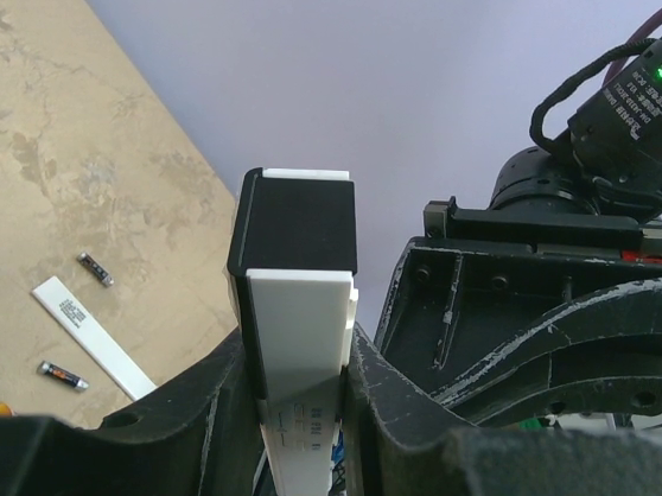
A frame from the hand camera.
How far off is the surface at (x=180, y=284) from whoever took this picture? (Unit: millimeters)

roughly 566 millimeters

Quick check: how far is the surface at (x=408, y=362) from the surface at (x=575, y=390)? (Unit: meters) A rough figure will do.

roughly 0.07 meters

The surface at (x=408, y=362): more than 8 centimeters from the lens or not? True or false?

true

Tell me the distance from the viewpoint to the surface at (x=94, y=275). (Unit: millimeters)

roughly 465 millimeters

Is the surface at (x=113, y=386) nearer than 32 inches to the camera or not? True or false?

true

